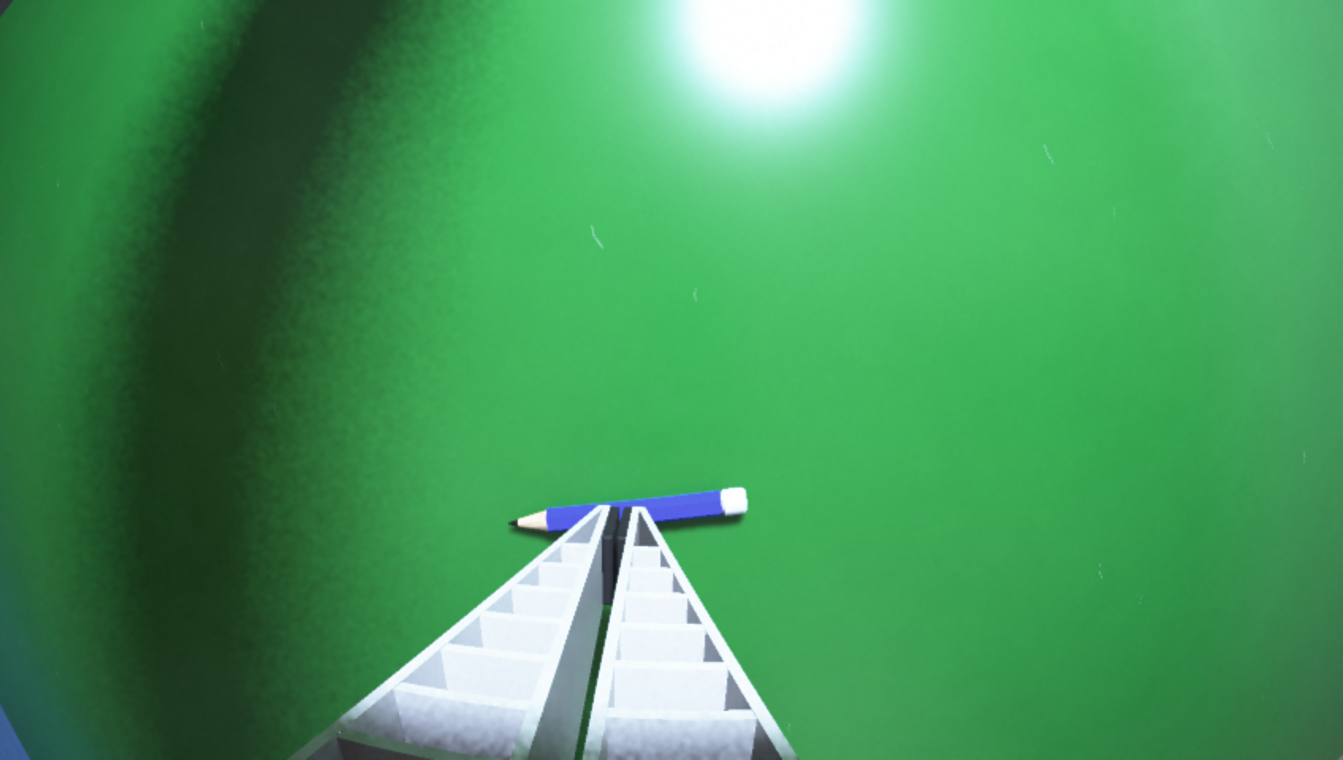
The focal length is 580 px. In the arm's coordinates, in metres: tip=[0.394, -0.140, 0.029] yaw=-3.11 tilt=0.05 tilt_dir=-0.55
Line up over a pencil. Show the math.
Pencil: at (656, 505)
Where the gripper would land: (641, 477)
Gap right in the picture ~ 0.006 m
Gap up in the picture ~ -0.008 m
Picture right, in the arm's axes = (cos(yaw), sin(yaw)) = (cos(-3.11), sin(-3.11)) = (-1.000, -0.032)
Picture up, in the arm's axes = (-sin(yaw), cos(yaw)) = (0.032, -1.000)
Move = gap right * picture right + gap up * picture up = 0.006 * (-1.000, -0.032) + (-0.008) * (0.032, -1.000) = (-0.006, 0.008) m
Target = tip + move = (0.394, -0.140) + (-0.006, 0.008) = (0.388, -0.132) m
Length of the move = sqrt((-0.006)**2 + 0.008**2) = 0.010 m
Lined up already (within 0.02 m)? 0.010 < 0.02, so yes
